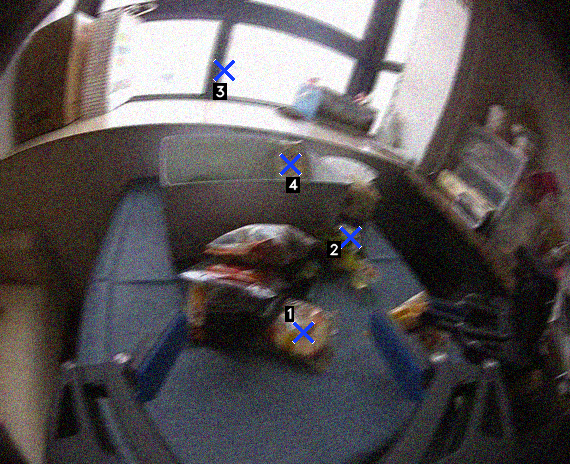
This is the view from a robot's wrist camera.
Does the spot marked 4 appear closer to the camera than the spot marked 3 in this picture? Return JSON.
{"value": true}
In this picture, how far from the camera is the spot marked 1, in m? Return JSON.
{"value_m": 0.236}
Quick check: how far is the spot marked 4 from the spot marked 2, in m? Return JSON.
{"value_m": 0.188}
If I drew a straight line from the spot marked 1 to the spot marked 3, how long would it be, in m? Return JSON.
{"value_m": 1.041}
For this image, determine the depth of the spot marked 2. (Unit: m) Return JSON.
{"value_m": 0.337}
